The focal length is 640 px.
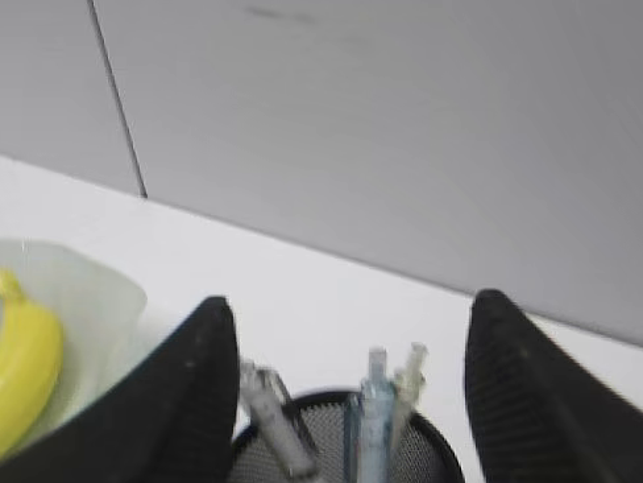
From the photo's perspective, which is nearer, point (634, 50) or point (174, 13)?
point (634, 50)

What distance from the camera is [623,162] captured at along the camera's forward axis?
32.5cm

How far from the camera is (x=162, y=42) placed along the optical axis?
0.415m

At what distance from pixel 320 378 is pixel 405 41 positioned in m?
0.182

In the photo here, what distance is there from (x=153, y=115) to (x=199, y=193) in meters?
0.064

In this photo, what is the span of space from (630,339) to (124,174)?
0.375m

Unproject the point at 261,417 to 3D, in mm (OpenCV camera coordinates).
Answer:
(-20, 60, 226)

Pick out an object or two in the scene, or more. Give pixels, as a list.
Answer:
- pen holder (444, 454)

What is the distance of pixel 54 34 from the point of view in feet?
1.481

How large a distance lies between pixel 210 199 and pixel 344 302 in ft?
0.511

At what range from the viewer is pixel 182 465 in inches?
3.46

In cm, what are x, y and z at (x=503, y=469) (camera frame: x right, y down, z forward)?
(2.8, 3.5, 10.0)

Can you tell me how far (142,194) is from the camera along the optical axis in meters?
0.484

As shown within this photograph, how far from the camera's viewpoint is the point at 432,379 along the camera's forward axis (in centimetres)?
33.7

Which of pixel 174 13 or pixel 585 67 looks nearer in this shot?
pixel 585 67

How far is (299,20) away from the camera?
1.176ft

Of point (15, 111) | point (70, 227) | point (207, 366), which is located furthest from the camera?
point (15, 111)

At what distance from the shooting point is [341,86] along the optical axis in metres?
0.374
